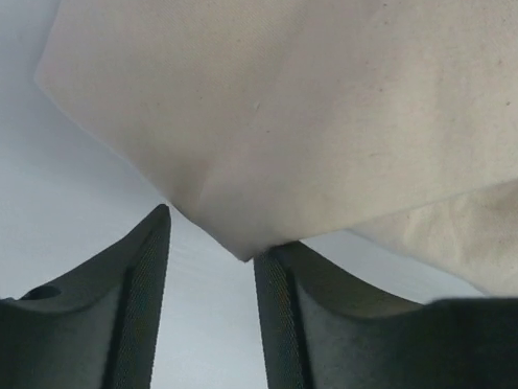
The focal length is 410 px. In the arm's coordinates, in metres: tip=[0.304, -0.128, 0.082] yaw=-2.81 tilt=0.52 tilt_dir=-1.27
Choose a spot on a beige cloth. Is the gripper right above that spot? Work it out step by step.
Beige cloth: pixel (307, 71)
Spot straight below the gripper: (210, 219)
Error right in the image ≈ 0.033 m
Error up in the image ≈ 0.052 m
Image right, in the arm's axes = (cos(yaw), sin(yaw)) = (cos(-2.81), sin(-2.81)) = (-0.946, -0.326)
Image up, in the arm's axes = (-sin(yaw), cos(yaw)) = (0.326, -0.946)
Move = error right × image right + error up × image up = 0.033 × (-0.946, -0.326) + 0.052 × (0.326, -0.946) = (-0.014, -0.060) m
Goal = tip + move = (0.304, -0.128) + (-0.014, -0.060) = (0.290, -0.188) m
Length of the move = √((-0.014)² + (-0.060)²) = 0.062 m
Lined up (within 0.02 m)? 0.062 ≥ 0.02, so no
